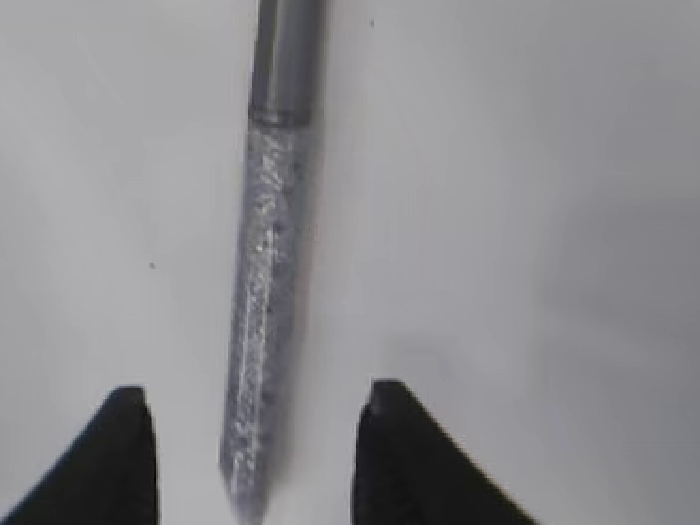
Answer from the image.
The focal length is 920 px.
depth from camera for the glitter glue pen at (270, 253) Approx. 199 millimeters
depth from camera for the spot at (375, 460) Approx. 103 millimeters
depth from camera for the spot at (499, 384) Approx. 208 millimeters
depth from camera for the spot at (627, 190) Approx. 190 millimeters
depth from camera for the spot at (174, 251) Approx. 218 millimeters
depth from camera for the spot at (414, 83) Approx. 194 millimeters
